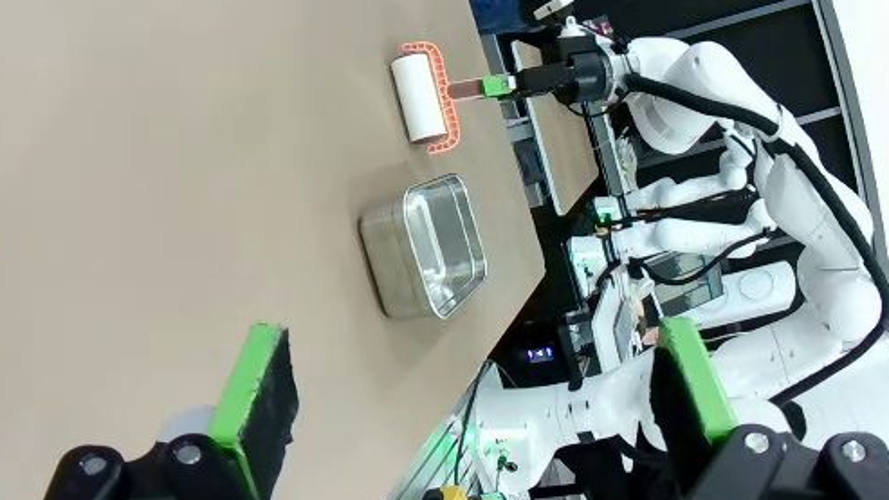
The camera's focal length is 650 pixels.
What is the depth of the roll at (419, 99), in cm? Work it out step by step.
Physical size ≈ 10.6 cm
Edge pixels: (407, 54), (430, 141)
Apparent size = sqrt((430 - 407)^2 + (141 - 54)^2) = 90 px
Depth = focal length * physical size / apparent size = 650 * 10.6 / 90 = 76.6 cm
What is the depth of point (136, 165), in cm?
36.5
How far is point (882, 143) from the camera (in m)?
3.590
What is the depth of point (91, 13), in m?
0.355
